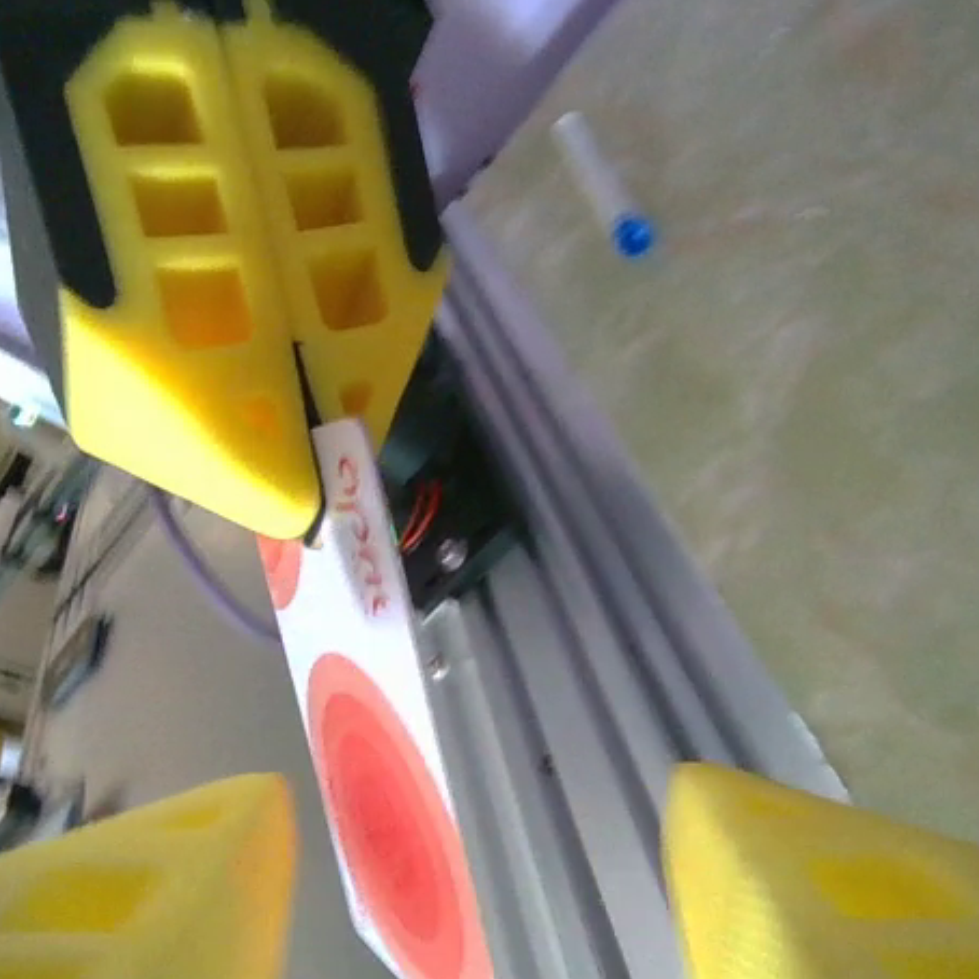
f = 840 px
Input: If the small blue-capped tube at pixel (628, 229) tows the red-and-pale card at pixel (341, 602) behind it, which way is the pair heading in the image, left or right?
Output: right
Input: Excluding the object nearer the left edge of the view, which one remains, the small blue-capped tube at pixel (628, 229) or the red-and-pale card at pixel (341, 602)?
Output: the small blue-capped tube
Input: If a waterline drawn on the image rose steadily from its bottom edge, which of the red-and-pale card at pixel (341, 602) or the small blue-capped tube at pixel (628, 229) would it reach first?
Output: the red-and-pale card
